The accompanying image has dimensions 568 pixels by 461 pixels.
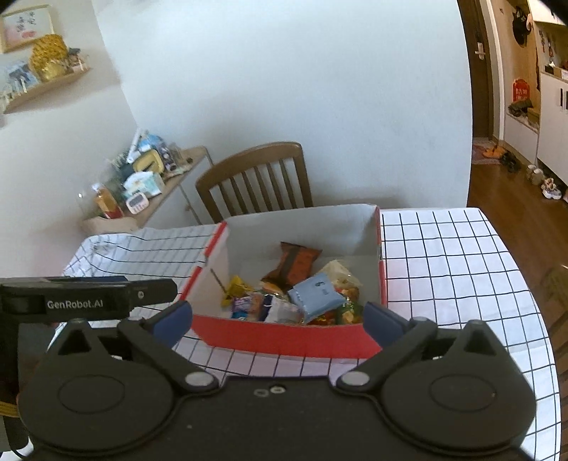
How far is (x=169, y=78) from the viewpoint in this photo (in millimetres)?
993

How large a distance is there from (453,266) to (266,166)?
861 millimetres

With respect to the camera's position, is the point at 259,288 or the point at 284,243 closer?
the point at 259,288

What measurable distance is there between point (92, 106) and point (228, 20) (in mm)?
715

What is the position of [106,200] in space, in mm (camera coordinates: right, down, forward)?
(-613, -147, 787)

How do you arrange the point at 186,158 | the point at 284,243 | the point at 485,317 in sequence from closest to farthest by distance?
the point at 485,317
the point at 284,243
the point at 186,158

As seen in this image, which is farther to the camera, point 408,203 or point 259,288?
point 408,203

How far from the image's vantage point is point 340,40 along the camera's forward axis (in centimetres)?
78.7

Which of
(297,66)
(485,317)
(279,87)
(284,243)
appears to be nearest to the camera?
(485,317)

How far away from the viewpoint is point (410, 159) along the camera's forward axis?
107.0 centimetres

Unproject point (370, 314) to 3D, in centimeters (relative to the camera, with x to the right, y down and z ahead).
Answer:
(4.3, 3.4, 11.6)

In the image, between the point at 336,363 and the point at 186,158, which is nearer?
the point at 336,363

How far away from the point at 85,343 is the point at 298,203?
3.756 feet

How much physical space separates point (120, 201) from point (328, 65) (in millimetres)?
971

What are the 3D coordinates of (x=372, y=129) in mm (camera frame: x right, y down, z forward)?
(404, -483, 1020)

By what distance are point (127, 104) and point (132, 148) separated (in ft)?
0.969

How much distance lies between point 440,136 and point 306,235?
3.112 ft

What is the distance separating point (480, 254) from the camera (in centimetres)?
37.8

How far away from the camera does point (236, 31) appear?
818 millimetres

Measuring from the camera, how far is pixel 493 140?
6.483 feet

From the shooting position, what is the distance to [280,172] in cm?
110.7

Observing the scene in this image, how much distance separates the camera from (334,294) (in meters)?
0.315

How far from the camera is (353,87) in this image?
35.92 inches
